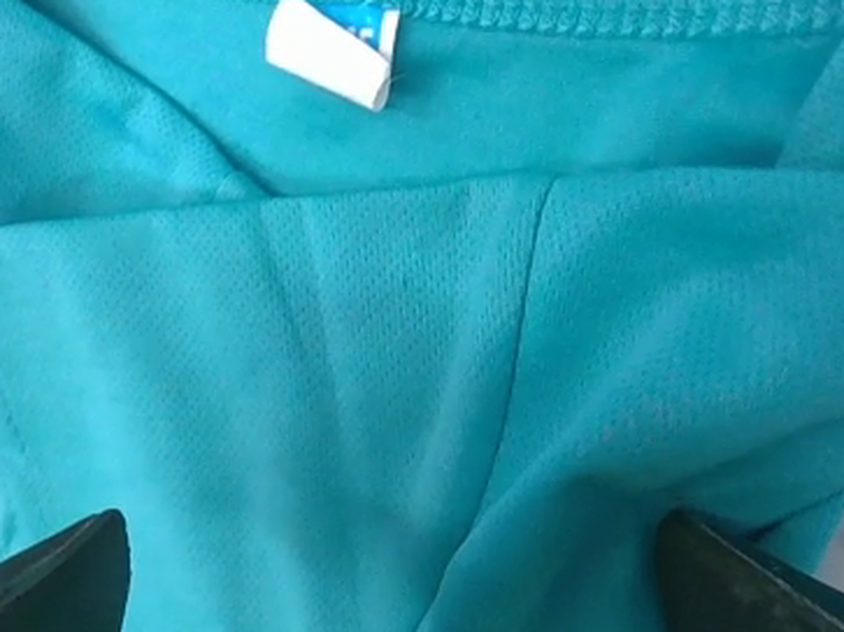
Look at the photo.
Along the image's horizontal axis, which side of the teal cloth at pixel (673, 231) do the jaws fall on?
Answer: Left
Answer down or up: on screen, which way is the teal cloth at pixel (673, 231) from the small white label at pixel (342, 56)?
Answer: Down
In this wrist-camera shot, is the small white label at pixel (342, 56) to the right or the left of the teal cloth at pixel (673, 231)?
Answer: Left
